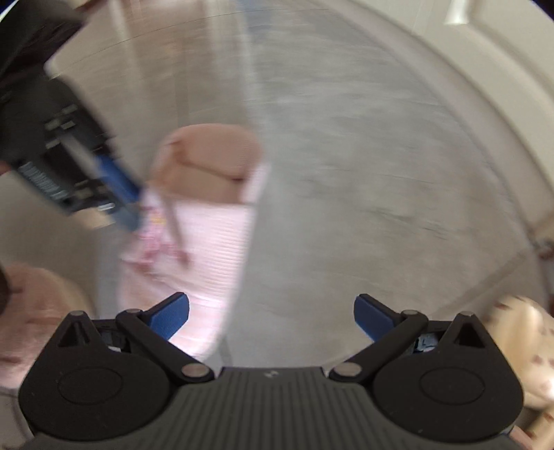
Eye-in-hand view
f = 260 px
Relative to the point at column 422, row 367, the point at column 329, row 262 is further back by 15 cm.
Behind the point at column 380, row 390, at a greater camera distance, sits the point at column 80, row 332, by 2 cm.
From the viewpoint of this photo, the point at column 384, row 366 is 6 cm away.
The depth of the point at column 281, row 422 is 4 cm.
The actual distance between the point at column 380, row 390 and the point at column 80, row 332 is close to 10 cm.
